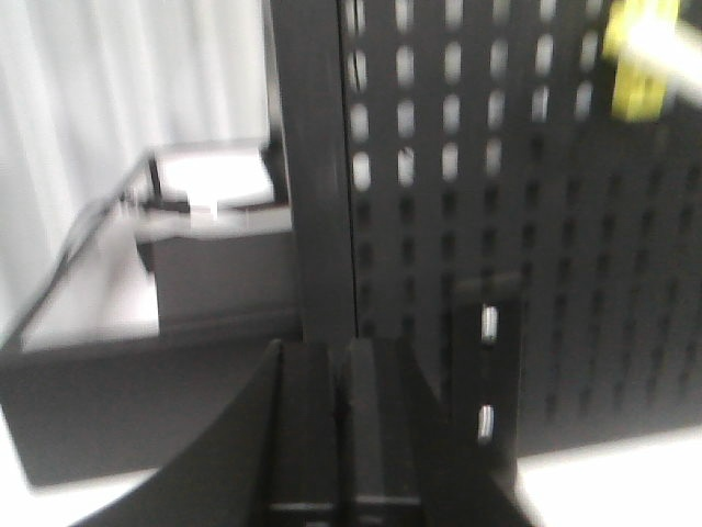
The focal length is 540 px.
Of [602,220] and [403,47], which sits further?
[602,220]

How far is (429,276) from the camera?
208 millimetres

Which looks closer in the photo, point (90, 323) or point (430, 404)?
point (430, 404)

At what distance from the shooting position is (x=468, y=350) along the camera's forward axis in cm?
22.0

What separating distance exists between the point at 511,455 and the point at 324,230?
14.0 centimetres

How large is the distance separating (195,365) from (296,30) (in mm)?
155

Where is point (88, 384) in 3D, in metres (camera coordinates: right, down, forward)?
(-0.111, 0.064, 0.241)

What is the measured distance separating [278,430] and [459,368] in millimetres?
157

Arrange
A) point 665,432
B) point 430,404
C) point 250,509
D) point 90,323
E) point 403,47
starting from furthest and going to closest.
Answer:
point 90,323 > point 665,432 > point 403,47 > point 430,404 > point 250,509

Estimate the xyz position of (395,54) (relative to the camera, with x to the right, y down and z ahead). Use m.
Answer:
(0.018, -0.060, 0.175)

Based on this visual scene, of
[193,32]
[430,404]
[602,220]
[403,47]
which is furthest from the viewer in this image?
[193,32]

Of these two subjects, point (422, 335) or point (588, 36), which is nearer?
point (588, 36)

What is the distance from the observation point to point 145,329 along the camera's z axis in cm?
24.2

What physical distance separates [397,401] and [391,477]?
17 mm

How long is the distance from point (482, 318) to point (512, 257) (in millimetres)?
27

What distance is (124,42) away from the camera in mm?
850

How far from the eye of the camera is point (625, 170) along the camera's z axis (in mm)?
204

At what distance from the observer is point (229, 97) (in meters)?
0.909

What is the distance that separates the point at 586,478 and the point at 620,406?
0.036m

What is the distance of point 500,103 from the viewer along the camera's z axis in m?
0.187

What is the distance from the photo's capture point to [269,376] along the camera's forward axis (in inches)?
3.68

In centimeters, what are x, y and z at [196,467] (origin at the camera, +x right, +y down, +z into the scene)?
(-1.8, 2.8, 6.8)

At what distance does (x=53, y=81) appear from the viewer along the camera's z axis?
826 mm
